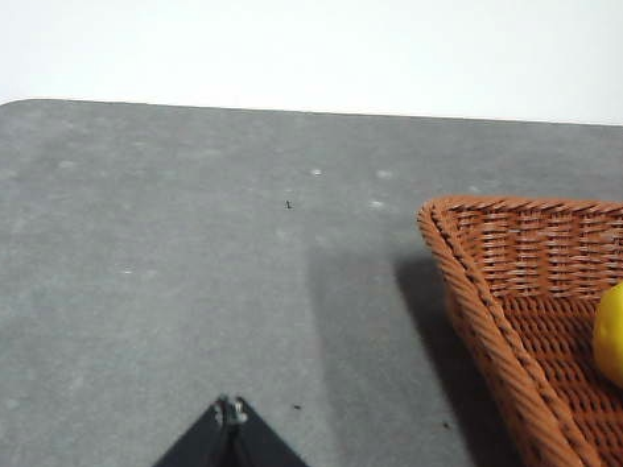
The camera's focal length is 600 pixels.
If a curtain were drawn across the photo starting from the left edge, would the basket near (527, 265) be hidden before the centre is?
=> no
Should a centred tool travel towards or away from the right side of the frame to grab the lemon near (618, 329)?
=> towards
